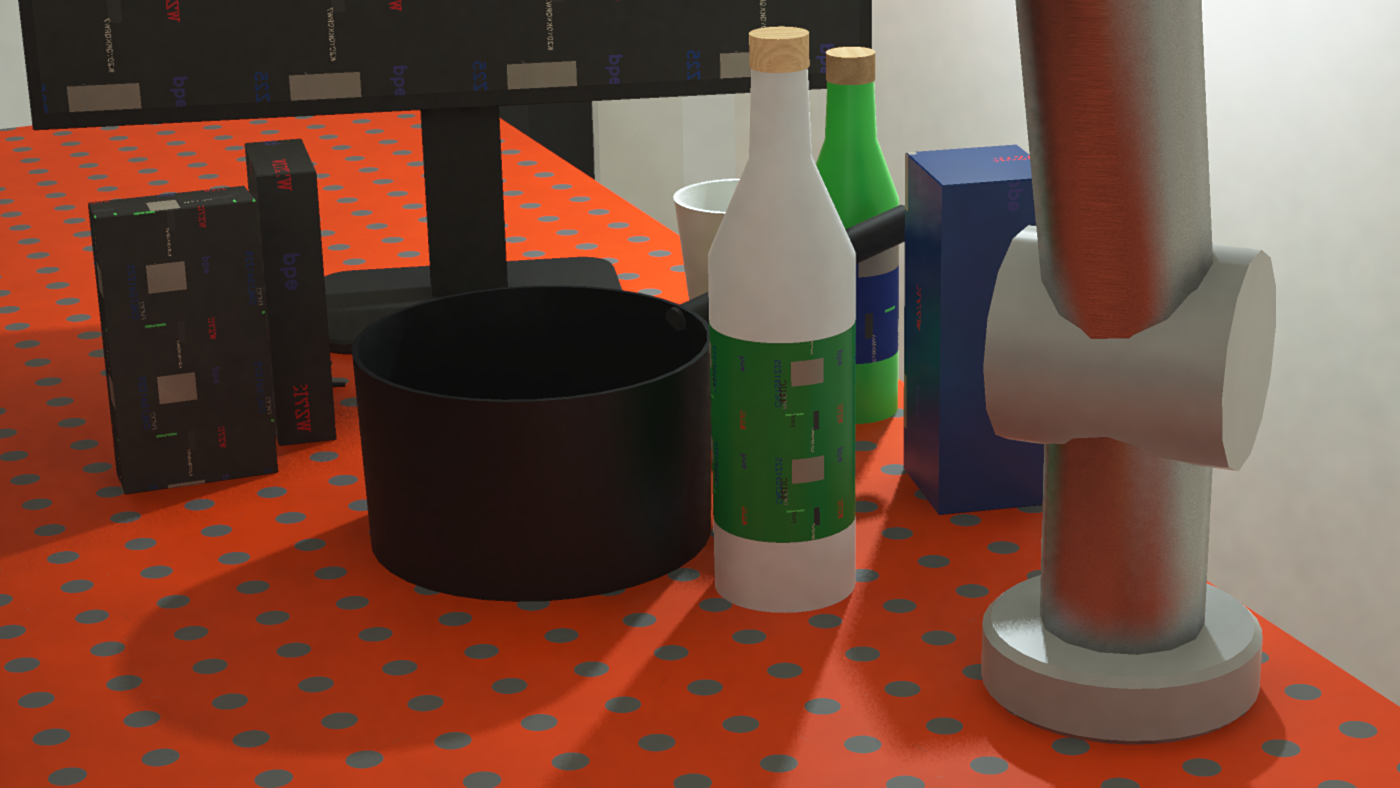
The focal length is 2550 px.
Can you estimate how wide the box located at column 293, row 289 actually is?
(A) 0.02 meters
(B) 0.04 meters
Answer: B
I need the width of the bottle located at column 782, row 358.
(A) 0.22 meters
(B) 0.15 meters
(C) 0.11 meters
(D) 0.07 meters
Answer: D
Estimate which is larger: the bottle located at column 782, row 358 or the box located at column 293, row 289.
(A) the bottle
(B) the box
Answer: A
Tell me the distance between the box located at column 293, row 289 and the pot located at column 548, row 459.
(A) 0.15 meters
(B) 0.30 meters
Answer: B
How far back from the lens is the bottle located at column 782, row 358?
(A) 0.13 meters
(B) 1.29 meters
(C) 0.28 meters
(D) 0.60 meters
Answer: B
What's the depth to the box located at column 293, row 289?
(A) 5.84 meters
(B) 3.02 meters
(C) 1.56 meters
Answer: C
